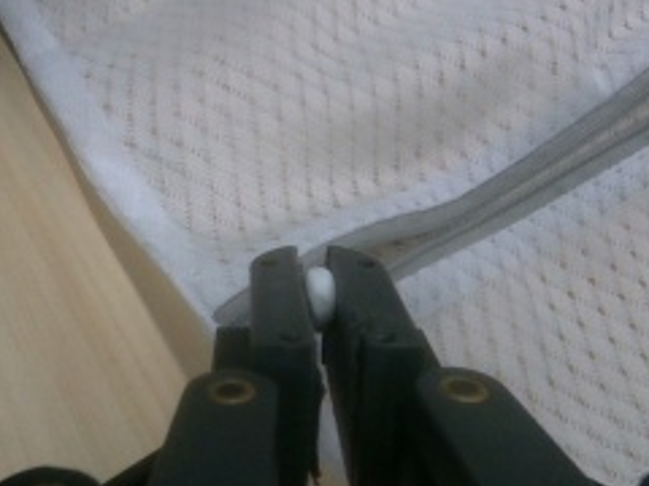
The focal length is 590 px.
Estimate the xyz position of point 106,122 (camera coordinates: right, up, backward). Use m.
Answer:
(-0.060, 0.033, -0.158)

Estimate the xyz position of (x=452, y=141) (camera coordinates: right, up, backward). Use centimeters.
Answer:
(3.3, 2.6, -15.9)

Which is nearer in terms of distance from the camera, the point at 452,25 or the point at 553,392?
the point at 553,392

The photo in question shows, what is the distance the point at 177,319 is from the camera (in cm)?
14.1

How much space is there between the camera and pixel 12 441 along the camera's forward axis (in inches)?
5.08

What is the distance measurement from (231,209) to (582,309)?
88 mm

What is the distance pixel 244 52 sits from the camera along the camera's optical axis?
166 mm

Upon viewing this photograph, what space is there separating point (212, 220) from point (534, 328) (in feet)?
0.267

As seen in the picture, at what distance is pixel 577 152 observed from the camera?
15.8 cm

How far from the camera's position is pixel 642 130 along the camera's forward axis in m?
0.162

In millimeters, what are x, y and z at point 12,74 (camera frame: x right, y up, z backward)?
(-91, 50, -163)

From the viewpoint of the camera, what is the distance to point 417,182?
0.154 meters

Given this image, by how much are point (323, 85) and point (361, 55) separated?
0.047ft

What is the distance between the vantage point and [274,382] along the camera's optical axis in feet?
0.240

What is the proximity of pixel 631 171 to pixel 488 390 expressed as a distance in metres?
0.111

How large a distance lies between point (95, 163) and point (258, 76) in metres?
0.051

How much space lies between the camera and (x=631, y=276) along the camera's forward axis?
0.149 m

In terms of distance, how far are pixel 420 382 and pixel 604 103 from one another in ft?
0.407

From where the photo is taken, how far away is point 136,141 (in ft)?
0.511
